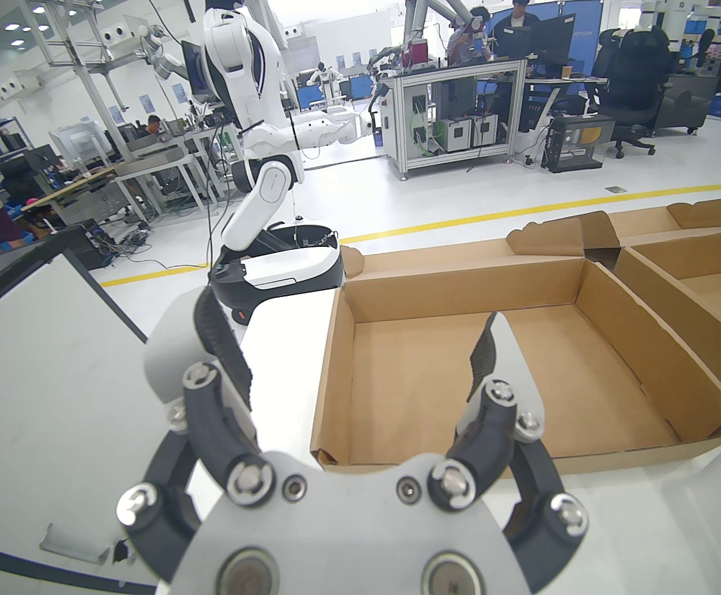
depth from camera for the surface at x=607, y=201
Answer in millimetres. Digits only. 1921
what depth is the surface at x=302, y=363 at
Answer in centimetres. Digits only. 36.4
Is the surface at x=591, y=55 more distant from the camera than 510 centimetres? No
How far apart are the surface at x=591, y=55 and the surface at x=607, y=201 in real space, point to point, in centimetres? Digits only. 198.6
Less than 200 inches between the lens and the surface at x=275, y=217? Yes
